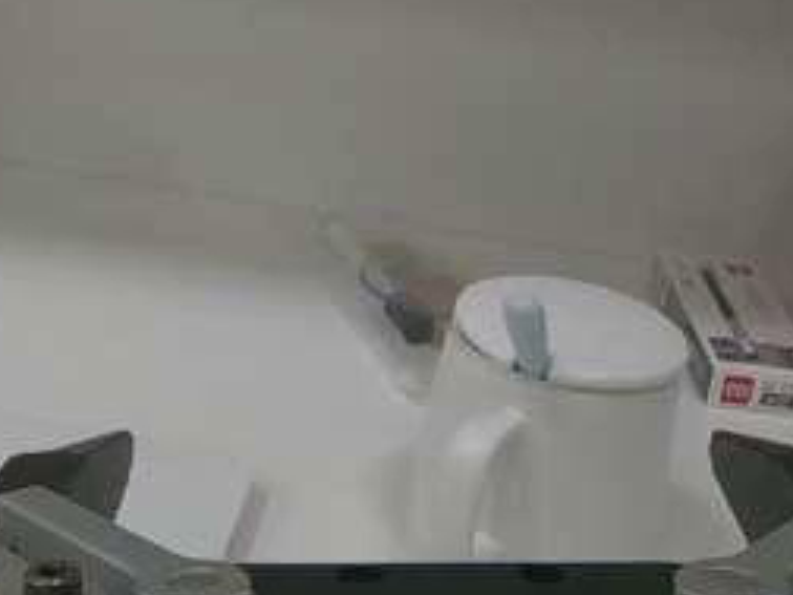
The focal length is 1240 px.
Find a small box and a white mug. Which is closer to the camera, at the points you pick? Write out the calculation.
Small box: at (750, 357), depth ≈ 61.1 cm
White mug: at (539, 461), depth ≈ 41.5 cm
Compare the depths: 41.5 < 61.1
Answer: white mug
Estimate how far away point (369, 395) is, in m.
0.572
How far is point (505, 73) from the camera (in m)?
0.752
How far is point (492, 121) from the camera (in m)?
0.761
